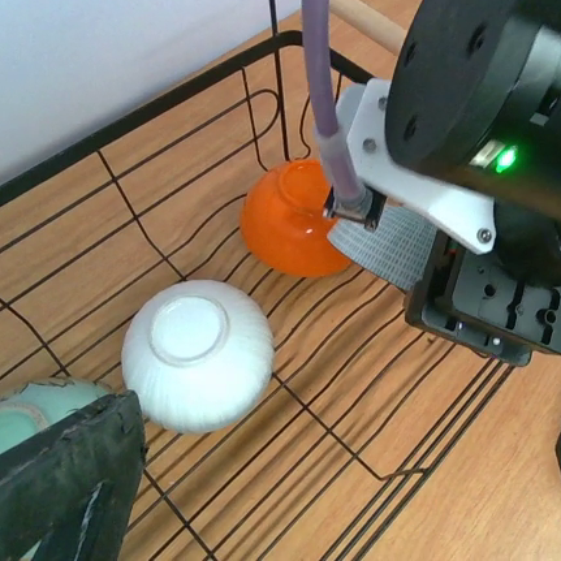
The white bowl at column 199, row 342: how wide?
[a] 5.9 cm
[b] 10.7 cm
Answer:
[b]
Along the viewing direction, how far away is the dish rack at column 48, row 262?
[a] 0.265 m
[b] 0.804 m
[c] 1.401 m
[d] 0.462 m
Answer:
[d]
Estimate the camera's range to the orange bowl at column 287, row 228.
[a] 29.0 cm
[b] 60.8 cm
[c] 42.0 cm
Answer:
[c]
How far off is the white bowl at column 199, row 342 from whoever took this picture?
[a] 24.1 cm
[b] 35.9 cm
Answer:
[b]
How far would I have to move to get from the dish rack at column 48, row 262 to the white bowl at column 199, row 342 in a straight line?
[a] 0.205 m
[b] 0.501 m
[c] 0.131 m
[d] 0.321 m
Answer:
[a]
